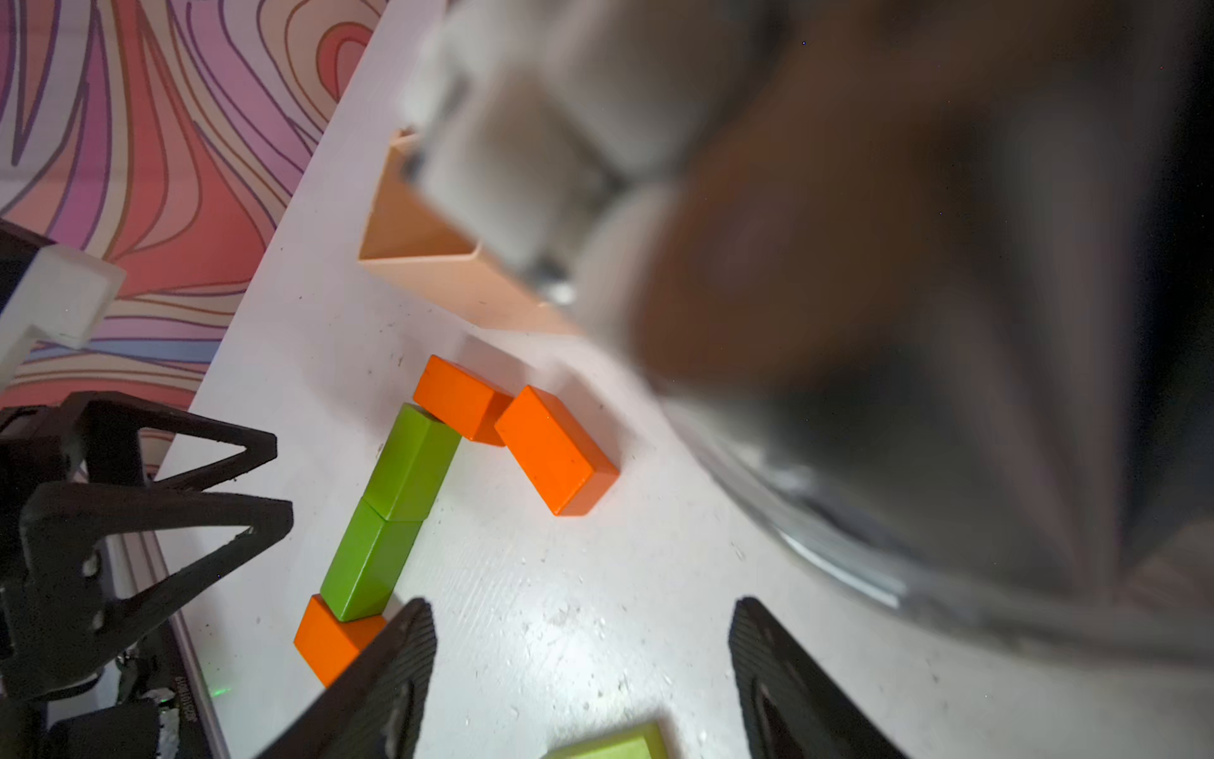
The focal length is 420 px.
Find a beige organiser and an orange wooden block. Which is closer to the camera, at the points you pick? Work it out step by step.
Beige organiser: at (461, 264), depth ≈ 18.0 cm
Orange wooden block: at (453, 393), depth ≈ 24.7 cm
Comparison: 18.0 < 24.7
Closer to the camera: beige organiser
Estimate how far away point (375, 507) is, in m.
0.254
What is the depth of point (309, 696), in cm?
28.3
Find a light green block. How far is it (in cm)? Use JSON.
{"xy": [419, 449], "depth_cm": 25.0}
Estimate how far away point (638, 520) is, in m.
0.207
